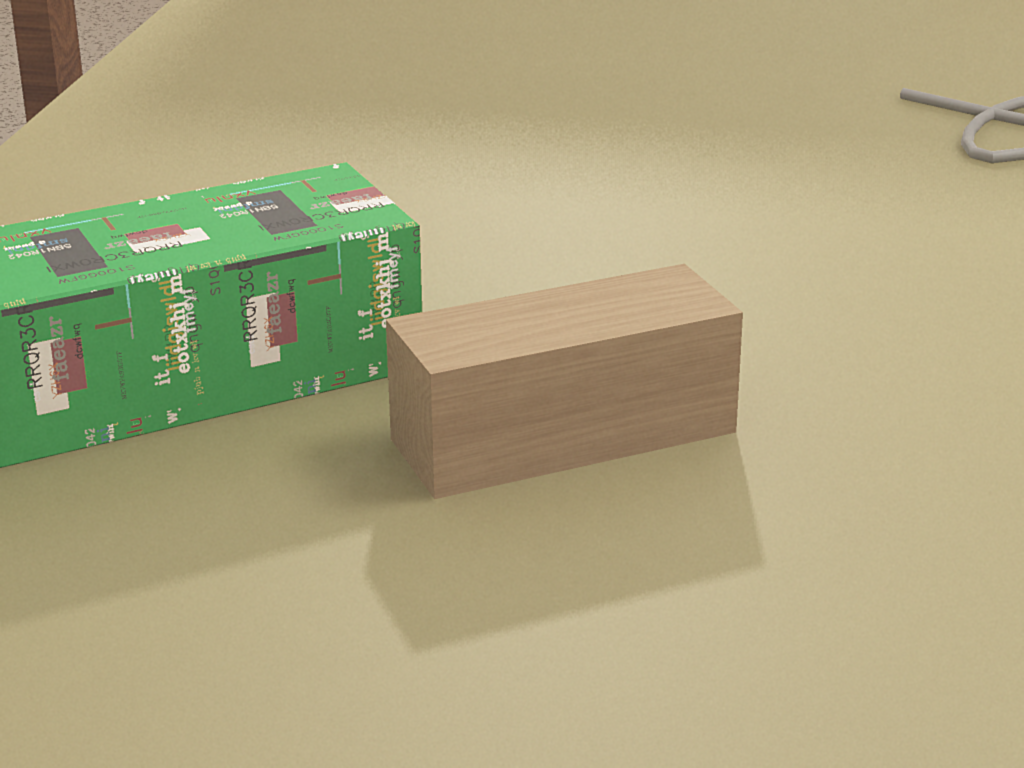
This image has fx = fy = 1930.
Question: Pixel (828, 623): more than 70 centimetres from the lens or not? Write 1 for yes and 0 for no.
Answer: 0

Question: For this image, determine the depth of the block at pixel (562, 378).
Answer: The depth is 44.4 centimetres.

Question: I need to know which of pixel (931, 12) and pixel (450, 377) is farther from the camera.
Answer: My answer is pixel (931, 12).

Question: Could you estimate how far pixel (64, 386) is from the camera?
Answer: It's roughly 45.6 centimetres from the lens.

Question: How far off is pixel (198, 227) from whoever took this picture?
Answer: It's about 48.0 centimetres away.

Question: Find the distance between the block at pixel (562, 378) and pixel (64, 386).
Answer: Around 11.8 centimetres.

